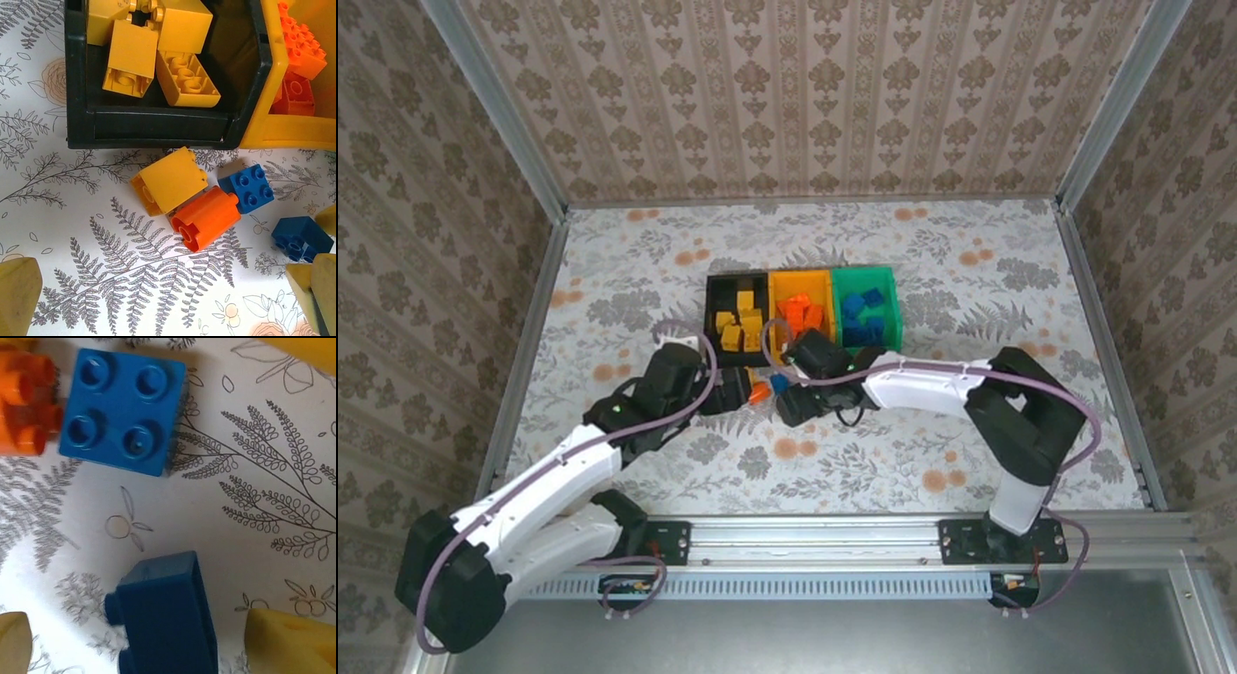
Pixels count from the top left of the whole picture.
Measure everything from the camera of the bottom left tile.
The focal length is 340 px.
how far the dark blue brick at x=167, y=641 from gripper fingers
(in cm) Around 1.3 cm
